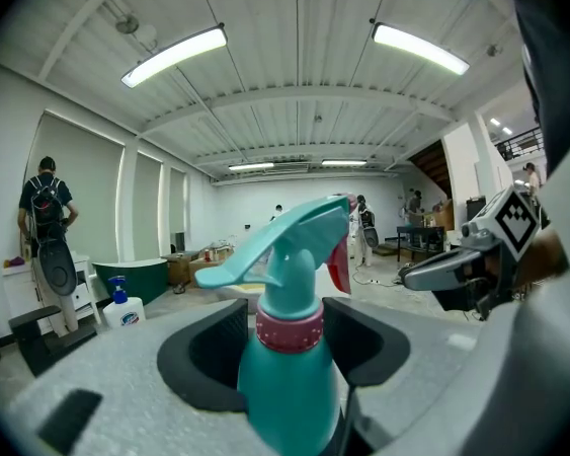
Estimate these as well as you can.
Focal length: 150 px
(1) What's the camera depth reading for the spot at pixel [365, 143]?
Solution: ~319 centimeters.
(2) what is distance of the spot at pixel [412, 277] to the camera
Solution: ~15 centimeters.
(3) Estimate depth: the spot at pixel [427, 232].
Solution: ~251 centimeters.
